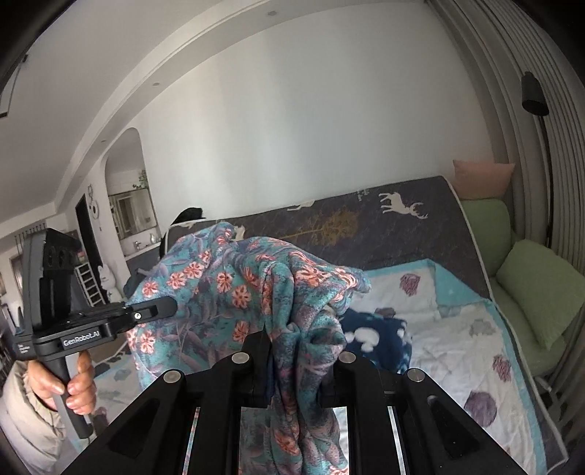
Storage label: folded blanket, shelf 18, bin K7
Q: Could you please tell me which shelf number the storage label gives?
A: The label gives shelf 18.
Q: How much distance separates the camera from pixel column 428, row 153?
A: 1.06 metres
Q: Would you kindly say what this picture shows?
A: It shows a flower-patterned cloth draped over a black-legged object in front of a bed, with hands holding a black camera-like device at the left.
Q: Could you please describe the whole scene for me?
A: A bedroom-like space with pale walls has a bed with a patterned cover, a dark panel with light animal shapes, and green and pink cushions. In front, a blue-green cloth with reddish flowers is draped over something with black legs. At the left edge, a pair of hands holds a black camera-like device.
